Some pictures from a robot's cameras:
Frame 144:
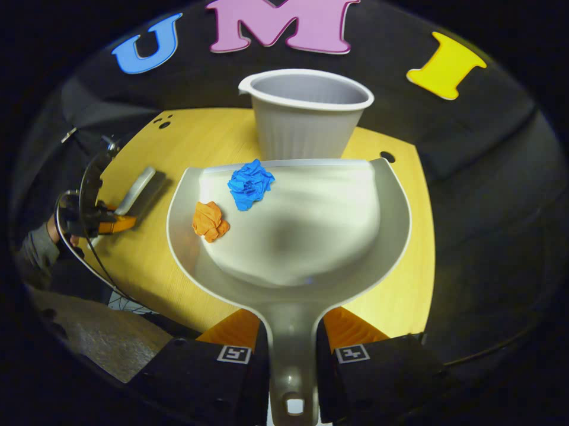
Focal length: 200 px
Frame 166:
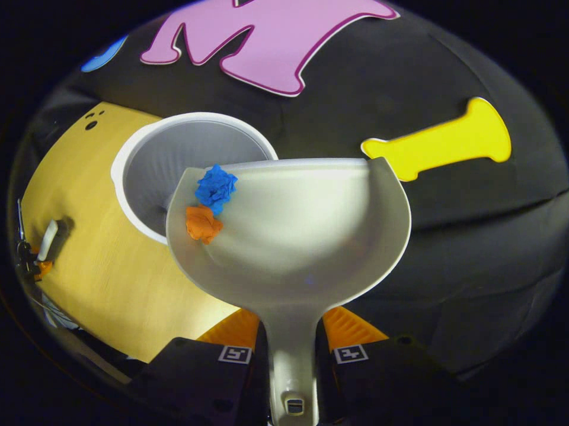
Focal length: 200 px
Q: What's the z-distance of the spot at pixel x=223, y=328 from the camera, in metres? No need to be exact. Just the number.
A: 0.09
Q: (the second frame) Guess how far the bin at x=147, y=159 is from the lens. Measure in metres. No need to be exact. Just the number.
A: 0.21
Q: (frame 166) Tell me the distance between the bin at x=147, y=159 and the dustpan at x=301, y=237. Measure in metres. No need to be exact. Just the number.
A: 0.25
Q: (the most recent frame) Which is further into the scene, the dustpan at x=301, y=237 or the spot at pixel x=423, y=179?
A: spot at pixel x=423, y=179
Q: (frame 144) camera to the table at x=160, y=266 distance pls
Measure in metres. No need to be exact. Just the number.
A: 0.31
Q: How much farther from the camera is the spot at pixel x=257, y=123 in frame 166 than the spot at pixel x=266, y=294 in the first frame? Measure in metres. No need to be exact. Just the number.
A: 0.21
